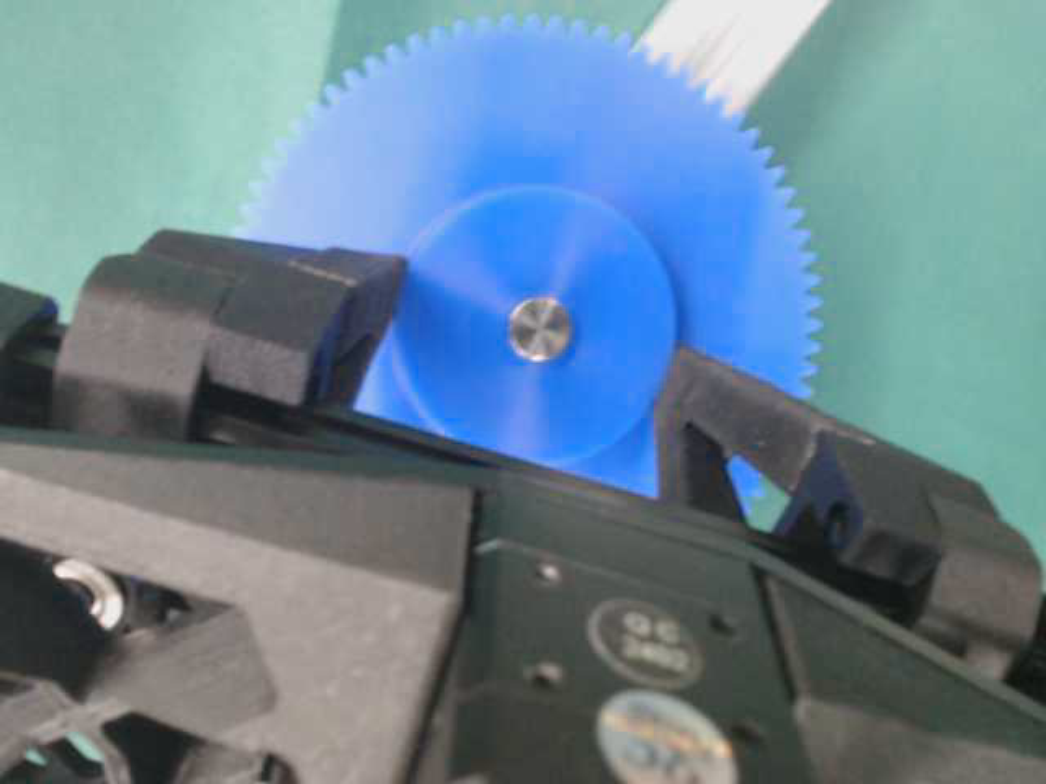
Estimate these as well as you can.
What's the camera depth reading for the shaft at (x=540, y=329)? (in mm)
About 183 mm

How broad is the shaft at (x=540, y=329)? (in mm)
About 11 mm

